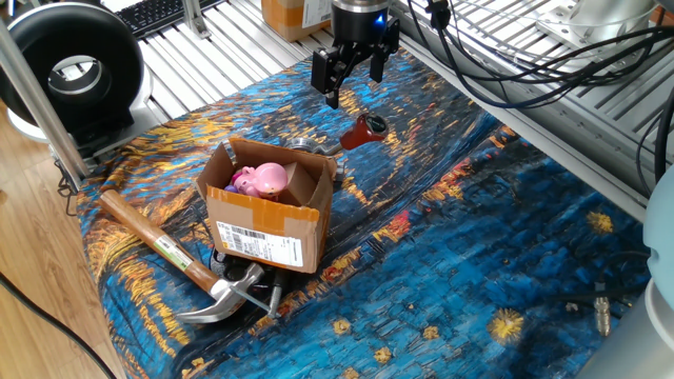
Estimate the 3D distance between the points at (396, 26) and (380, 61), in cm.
5.8
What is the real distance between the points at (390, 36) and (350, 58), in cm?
8.5
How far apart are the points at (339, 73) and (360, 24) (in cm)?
8.1
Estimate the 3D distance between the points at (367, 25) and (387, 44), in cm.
12.3
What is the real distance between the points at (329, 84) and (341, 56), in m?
0.042
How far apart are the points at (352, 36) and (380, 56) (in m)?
0.088
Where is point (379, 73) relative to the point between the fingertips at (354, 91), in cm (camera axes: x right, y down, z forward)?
3.9, -2.7, 0.0
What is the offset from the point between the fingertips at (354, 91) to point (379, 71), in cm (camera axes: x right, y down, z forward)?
3.8, -3.0, -0.3
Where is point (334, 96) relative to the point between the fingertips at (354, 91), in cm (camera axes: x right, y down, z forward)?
-3.0, 1.6, -4.2
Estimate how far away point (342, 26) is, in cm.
62.4
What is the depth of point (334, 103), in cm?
71.4
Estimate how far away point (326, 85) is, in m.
0.669
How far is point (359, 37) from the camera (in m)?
0.627
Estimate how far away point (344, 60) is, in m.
0.667
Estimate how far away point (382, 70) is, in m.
0.741
